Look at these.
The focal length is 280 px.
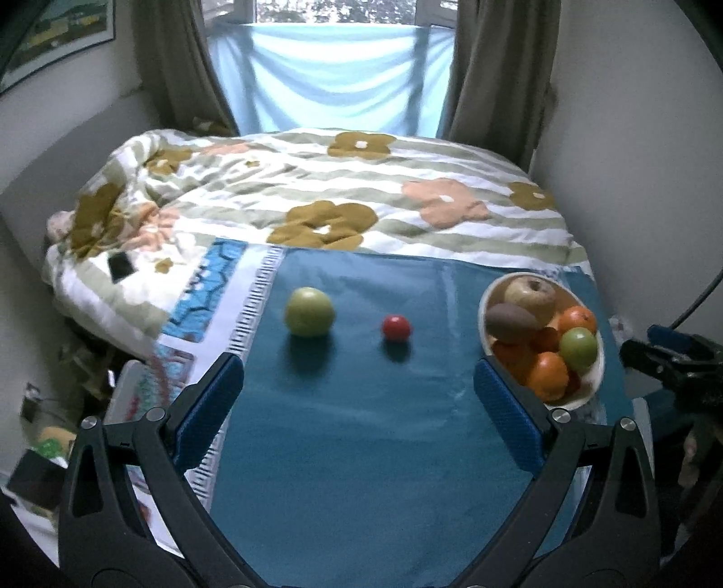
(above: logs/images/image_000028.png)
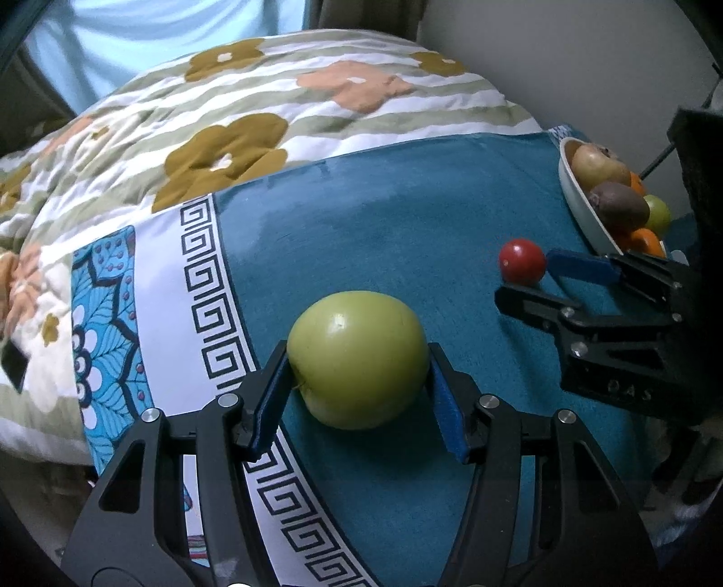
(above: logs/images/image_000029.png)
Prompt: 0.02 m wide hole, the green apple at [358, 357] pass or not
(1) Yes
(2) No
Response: 2

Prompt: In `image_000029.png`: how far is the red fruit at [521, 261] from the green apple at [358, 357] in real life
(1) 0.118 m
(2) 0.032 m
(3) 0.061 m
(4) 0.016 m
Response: 1

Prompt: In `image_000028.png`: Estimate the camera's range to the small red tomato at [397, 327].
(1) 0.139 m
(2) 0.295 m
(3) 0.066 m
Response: 2

